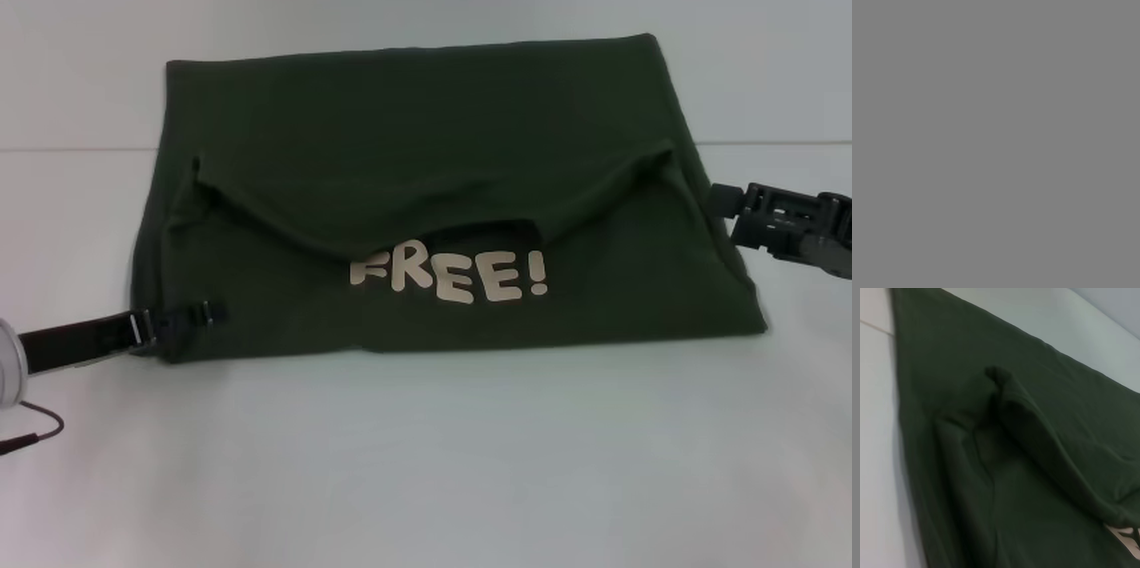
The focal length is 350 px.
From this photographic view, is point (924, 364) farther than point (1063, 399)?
No

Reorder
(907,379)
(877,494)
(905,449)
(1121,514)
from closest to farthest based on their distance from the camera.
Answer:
(877,494), (905,449), (907,379), (1121,514)

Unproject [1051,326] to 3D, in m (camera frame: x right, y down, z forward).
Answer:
(0.090, -0.176, 0.626)

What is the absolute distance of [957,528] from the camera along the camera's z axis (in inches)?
8.58

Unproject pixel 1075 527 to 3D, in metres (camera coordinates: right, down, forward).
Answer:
(0.063, 0.083, 0.298)

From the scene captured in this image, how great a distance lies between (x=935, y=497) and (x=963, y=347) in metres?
0.20

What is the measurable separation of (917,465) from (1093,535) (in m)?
0.17

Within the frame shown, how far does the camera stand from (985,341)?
16.41 inches

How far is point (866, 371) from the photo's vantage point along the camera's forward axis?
0.866 feet

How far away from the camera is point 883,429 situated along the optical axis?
0.24m

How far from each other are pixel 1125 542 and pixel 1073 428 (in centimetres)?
13.7

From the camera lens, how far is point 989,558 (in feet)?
0.70

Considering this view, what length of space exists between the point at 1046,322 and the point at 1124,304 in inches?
18.81

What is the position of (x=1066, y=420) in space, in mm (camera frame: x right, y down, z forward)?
(78, -9, 419)

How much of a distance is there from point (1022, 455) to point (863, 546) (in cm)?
16.1

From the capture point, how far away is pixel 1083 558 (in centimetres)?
27.9

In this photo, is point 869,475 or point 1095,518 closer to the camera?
point 869,475

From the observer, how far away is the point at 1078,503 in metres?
0.32

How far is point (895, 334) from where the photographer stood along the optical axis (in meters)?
0.32

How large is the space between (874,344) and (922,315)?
9.0cm

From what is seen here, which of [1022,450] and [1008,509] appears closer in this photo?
[1008,509]

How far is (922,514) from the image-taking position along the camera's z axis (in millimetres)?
212

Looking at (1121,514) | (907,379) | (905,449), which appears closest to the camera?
(905,449)
